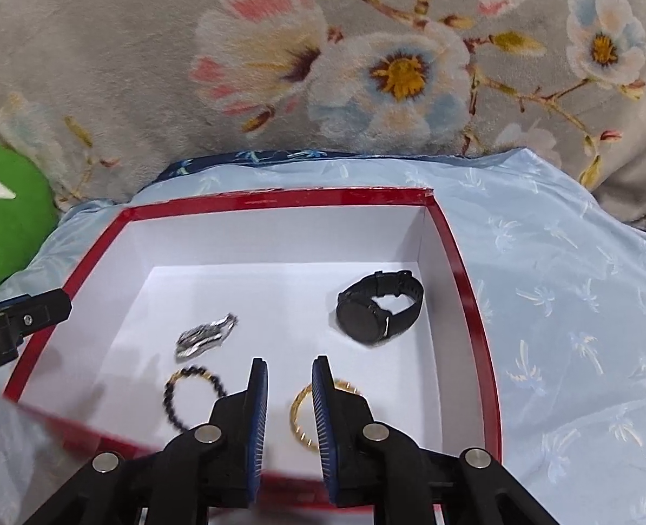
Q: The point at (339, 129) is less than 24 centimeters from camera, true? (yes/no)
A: no
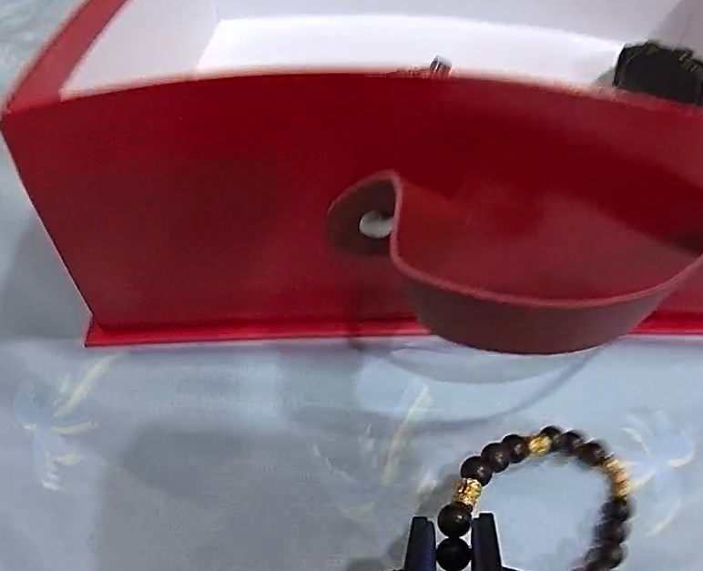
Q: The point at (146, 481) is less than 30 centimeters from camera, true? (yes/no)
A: yes
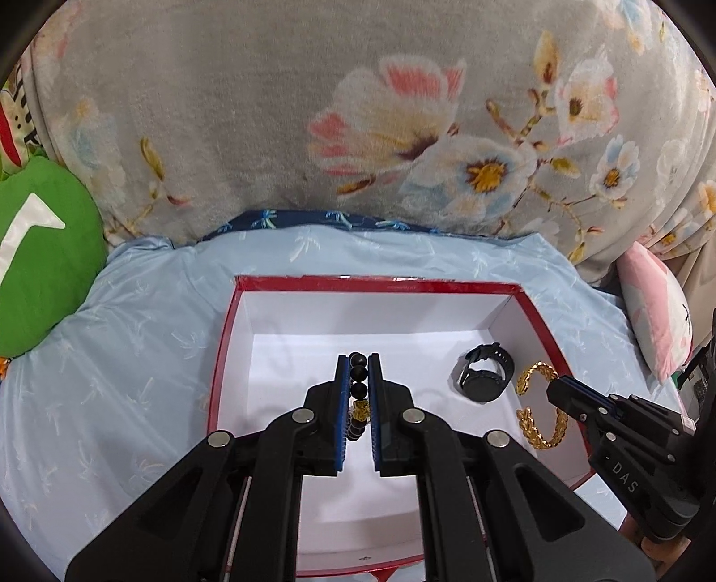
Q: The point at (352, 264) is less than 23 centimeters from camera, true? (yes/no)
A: no
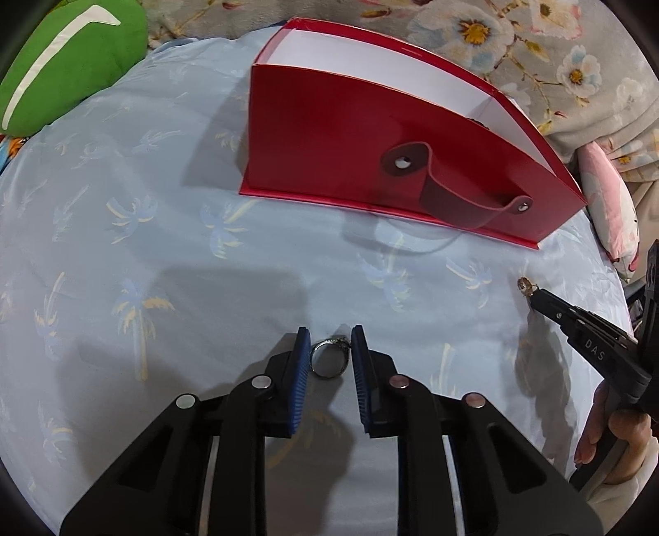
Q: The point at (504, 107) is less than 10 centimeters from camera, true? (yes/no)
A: no
